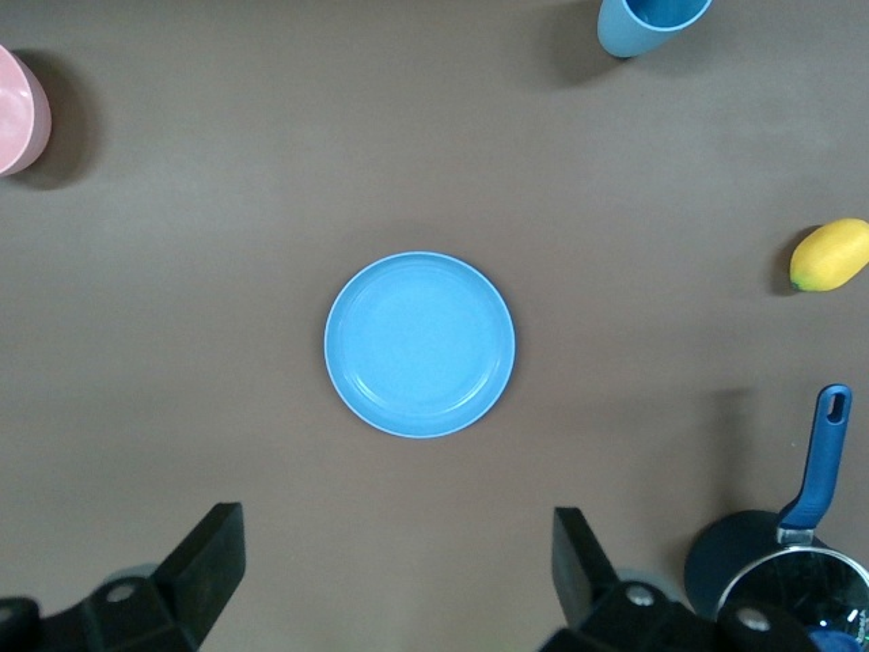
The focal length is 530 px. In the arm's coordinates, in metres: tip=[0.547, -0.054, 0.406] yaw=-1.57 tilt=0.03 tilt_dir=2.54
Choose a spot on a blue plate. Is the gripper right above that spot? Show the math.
Blue plate: at (421, 338)
Spot straight below the gripper: (431, 330)
Offset right in the image ≈ -0.010 m
Offset up in the image ≈ -0.009 m
Image right, in the arm's axes = (cos(yaw), sin(yaw)) = (cos(-1.57), sin(-1.57)) = (0.001, -1.000)
Image up, in the arm's axes = (-sin(yaw), cos(yaw)) = (1.000, 0.001)
Move = offset right × image right + offset up × image up = -0.010 × (0.001, -1.000) + (-0.009) × (1.000, 0.001) = (-0.009, 0.010) m
New position = tip + move = (0.547, -0.054) + (-0.009, 0.010) = (0.538, -0.044) m
Length of the move = √((-0.009)² + 0.010²) = 0.013 m
Lined up (within 0.02 m)? 0.013 < 0.02, so yes
